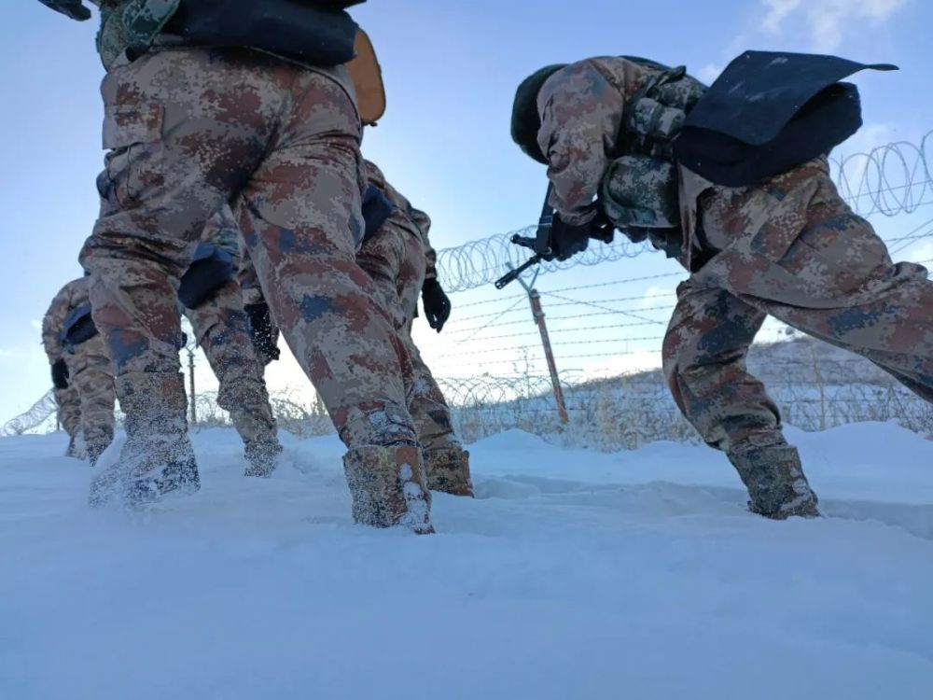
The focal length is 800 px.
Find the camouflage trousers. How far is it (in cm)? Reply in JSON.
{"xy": [277, 206], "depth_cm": 126.0}
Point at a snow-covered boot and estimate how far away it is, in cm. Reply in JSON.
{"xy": [150, 443], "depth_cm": 135.8}
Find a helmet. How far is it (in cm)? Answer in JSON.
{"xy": [530, 111], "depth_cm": 182.5}
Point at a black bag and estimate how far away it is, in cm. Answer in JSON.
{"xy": [771, 117], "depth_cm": 133.2}
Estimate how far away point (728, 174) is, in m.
1.386
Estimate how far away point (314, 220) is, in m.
1.249
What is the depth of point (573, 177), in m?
1.633
